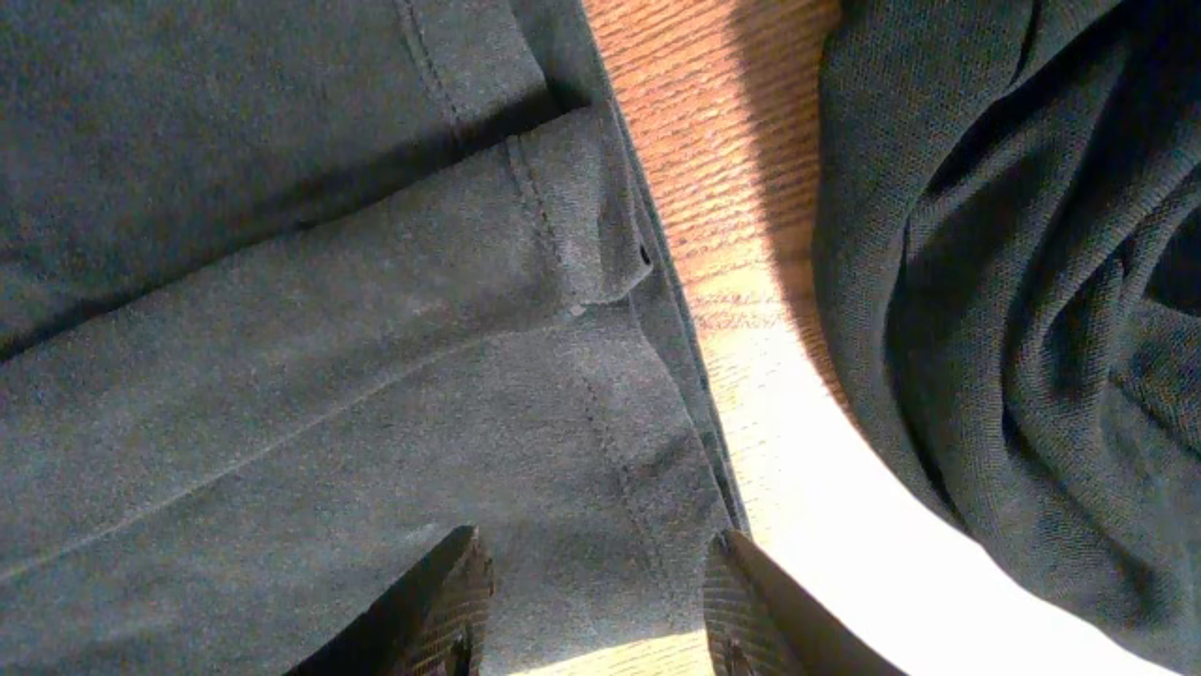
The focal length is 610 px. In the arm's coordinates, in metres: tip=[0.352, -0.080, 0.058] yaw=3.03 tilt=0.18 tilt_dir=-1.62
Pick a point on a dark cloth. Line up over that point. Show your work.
Dark cloth: at (1006, 241)
Going straight down, the gripper lands at: (598, 415)
Gap right in the image ≈ 0.084 m
Gap up in the image ≈ 0.046 m
Image right, in the arm's axes = (cos(yaw), sin(yaw)) = (cos(3.03), sin(3.03)) = (-0.994, 0.111)
Image up, in the arm's axes = (-sin(yaw), cos(yaw)) = (-0.111, -0.994)
Move = gap right · image right + gap up · image up = 0.084 · (-0.994, 0.111) + 0.046 · (-0.111, -0.994) = (-0.089, -0.036) m
New position = tip + move = (0.352, -0.080) + (-0.089, -0.036) = (0.263, -0.116) m
Distance to move = √((-0.089)² + (-0.036)²) = 0.096 m
Lined up before moving (within 0.02 m)? 0.096 ≥ 0.02, so no
